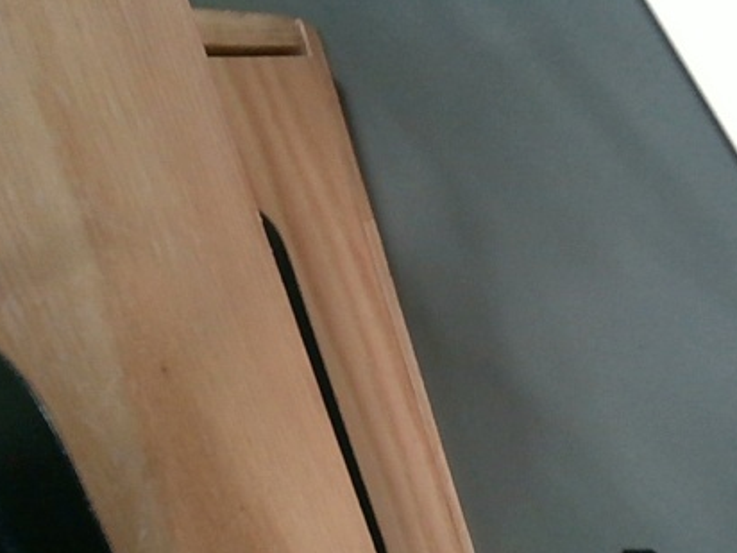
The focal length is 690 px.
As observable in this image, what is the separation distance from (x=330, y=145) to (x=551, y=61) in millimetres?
114

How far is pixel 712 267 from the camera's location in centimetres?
29.7

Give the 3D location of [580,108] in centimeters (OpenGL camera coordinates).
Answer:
(9.6, 7.6, -30.9)

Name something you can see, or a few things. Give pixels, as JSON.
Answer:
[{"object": "black wire handle", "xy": [8, 487]}]

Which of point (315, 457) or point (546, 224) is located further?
point (546, 224)

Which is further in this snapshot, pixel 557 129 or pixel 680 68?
pixel 557 129

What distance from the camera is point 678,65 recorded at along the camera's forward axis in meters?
0.283

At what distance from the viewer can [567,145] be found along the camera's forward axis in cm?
31.6

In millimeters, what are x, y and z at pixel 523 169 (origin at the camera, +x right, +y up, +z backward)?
(75, 52, -330)

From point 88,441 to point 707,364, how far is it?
0.271 meters

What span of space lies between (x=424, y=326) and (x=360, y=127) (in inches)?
4.39

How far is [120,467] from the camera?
0.525ft

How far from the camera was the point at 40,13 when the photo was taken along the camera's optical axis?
170mm

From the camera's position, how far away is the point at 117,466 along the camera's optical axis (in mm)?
160

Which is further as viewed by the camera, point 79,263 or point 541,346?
point 541,346

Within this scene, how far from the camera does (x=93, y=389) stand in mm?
159

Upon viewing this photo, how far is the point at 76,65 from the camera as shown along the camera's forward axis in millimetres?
175

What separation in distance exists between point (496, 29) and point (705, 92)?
3.85 inches
